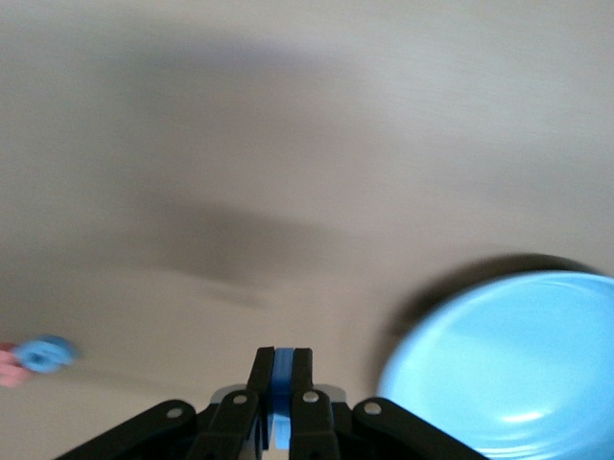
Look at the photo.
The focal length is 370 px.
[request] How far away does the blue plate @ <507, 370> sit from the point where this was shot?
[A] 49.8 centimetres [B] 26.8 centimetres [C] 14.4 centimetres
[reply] [B]
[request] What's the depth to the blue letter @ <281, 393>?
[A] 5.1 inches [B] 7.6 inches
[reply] [A]
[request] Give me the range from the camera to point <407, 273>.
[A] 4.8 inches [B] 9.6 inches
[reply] [B]
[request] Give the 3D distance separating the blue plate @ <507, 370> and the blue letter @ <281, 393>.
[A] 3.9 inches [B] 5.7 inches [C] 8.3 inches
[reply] [C]
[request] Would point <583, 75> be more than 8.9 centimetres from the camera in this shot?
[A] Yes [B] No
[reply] [A]
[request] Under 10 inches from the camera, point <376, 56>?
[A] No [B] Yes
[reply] [B]
